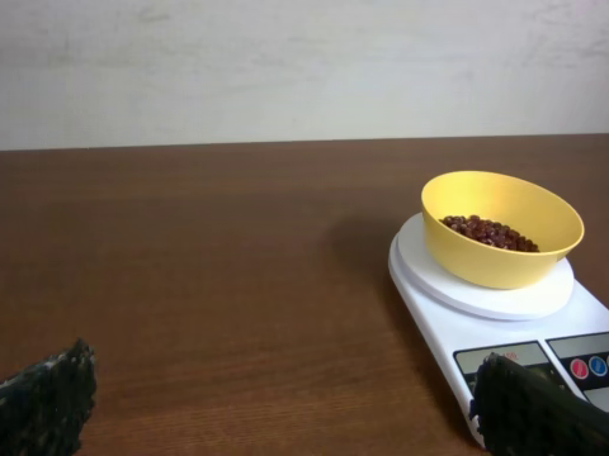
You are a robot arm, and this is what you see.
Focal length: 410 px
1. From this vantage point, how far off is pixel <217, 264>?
approximately 38.1 centimetres
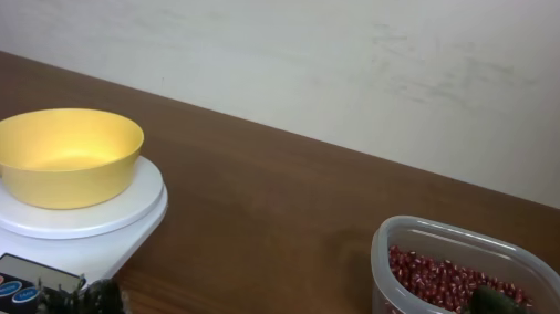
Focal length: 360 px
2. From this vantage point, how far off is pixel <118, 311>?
approximately 9.4 centimetres
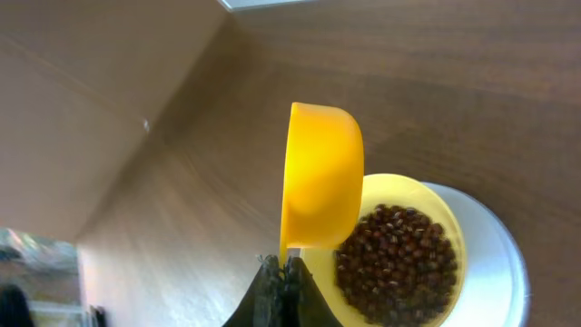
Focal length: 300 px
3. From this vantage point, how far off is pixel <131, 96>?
approximately 79.0 centimetres
